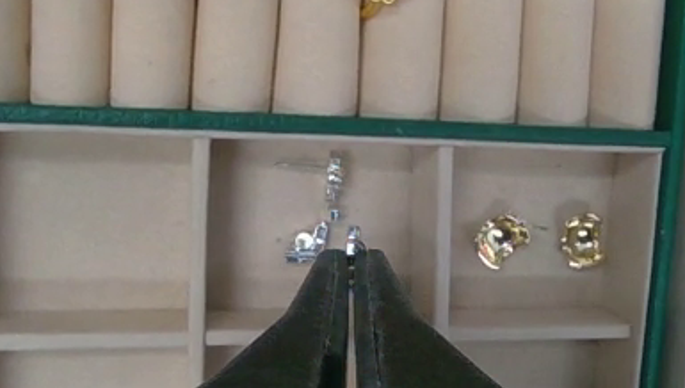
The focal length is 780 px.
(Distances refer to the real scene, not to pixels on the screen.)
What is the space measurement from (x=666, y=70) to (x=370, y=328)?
0.097 meters

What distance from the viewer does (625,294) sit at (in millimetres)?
170

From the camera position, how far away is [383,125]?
150 mm

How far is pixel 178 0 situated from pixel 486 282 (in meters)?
0.090

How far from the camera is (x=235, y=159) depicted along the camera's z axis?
16.0cm

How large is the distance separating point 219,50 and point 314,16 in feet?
0.063

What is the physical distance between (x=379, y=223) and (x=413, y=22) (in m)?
0.044

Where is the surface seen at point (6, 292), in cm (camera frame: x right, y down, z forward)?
(-6.8, 2.0, 15.7)

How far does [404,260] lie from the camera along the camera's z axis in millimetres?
172

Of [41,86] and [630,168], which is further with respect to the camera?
[630,168]

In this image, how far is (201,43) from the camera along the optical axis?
0.147 meters

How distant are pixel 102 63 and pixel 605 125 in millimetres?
102

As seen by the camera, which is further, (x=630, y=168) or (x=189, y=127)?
(x=630, y=168)

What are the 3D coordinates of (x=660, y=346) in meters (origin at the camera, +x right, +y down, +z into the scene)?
(0.069, 0.033, 0.166)

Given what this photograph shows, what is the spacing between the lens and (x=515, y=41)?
6.13 inches

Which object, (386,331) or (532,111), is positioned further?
(532,111)

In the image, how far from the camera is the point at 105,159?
156 mm

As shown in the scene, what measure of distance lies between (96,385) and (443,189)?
8.3cm

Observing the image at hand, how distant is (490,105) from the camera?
15.6 centimetres

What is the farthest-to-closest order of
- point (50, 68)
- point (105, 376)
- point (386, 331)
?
point (105, 376) > point (50, 68) > point (386, 331)

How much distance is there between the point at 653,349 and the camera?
0.542 ft

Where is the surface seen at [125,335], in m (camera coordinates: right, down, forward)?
(-0.042, 0.028, 0.152)

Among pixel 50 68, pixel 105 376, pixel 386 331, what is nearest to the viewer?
pixel 386 331
